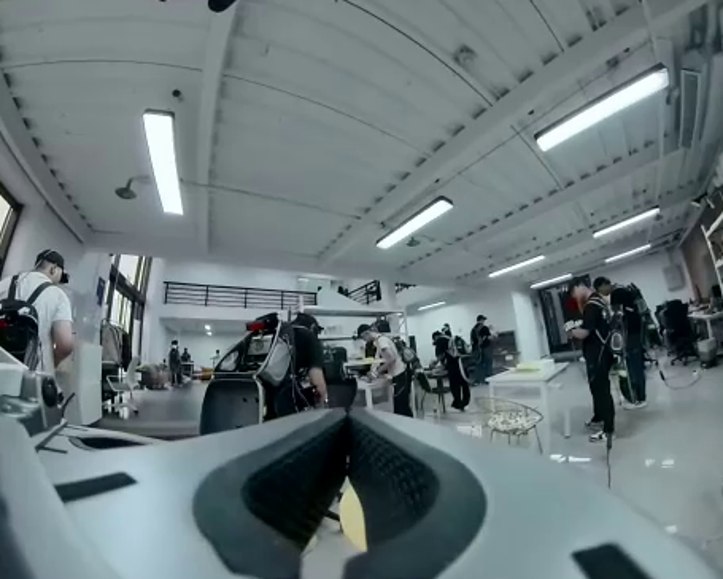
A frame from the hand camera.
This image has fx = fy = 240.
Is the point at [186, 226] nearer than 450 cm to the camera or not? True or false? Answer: True
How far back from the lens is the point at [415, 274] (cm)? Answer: 473.7 cm
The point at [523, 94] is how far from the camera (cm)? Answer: 135.3 cm
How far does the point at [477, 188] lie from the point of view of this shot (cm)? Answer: 273.0 cm
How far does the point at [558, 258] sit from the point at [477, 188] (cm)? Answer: 331.3 cm
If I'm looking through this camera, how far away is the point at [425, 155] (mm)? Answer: 2175 mm
